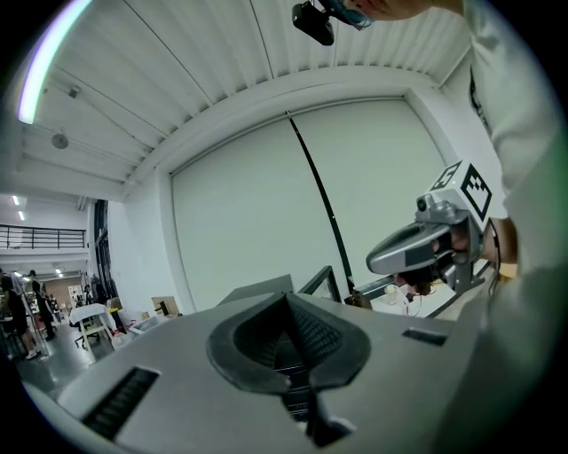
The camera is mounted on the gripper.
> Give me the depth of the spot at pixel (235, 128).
Seen from the camera, the spot at pixel (235, 128) lies at a depth of 1336 mm.
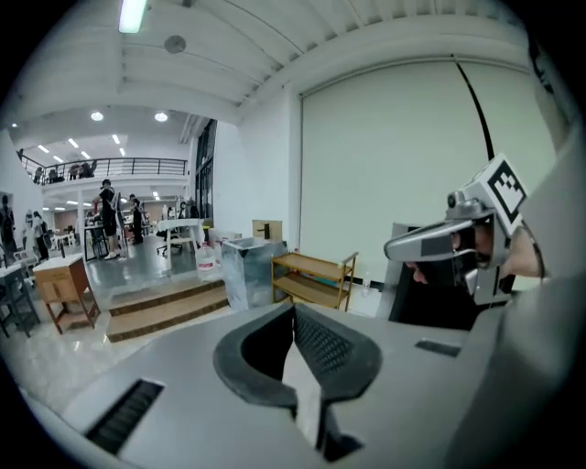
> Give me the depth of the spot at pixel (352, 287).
Seen from the camera, the spot at pixel (352, 287) lies at a depth of 1238 mm.
